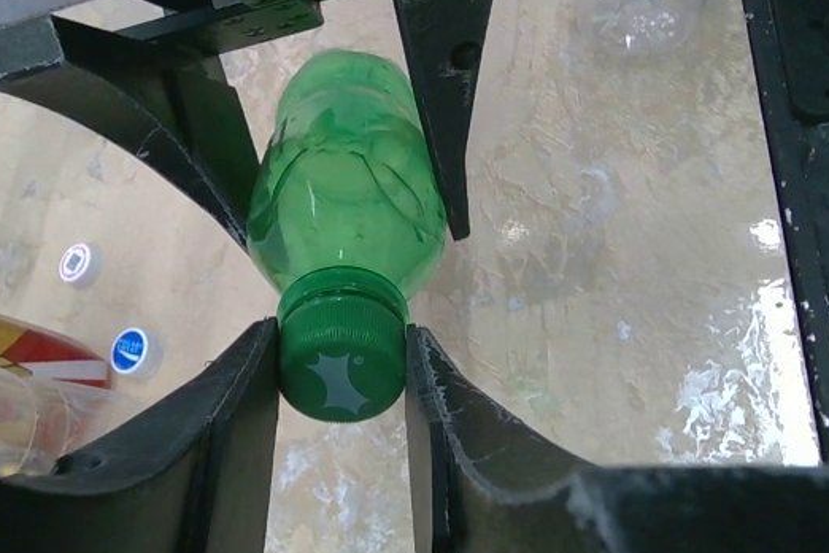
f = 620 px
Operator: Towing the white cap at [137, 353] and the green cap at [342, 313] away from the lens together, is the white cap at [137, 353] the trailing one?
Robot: no
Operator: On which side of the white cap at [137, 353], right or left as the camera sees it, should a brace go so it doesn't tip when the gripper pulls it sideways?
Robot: right
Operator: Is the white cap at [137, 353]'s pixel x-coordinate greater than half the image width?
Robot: no
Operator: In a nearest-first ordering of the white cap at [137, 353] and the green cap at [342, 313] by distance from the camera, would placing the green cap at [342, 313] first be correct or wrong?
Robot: correct
